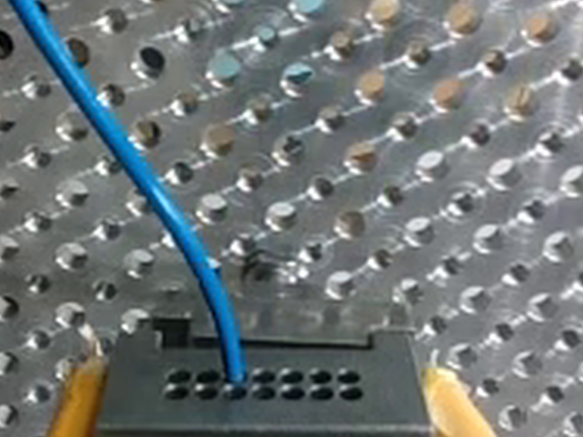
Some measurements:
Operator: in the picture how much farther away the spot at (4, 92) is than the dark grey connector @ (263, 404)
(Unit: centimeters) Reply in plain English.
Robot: Roughly 13.8 cm farther from the camera.
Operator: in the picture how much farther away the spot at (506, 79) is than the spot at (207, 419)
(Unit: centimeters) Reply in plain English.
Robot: Roughly 14.2 cm farther from the camera.
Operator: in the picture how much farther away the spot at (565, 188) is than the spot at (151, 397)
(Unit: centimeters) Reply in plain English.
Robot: Roughly 15.1 cm farther from the camera.
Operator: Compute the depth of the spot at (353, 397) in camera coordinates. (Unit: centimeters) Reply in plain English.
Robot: Close to 12.1 cm.
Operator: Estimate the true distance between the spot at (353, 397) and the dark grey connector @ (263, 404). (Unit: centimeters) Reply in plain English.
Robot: Straight line: 1.2 cm.
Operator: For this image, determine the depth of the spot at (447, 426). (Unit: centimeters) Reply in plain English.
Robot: Roughly 12.1 cm.
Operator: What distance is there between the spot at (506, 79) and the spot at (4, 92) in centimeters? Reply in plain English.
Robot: I'd say 13.5 cm.
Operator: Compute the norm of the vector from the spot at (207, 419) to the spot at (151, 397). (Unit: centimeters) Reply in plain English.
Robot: Estimated: 0.9 cm.
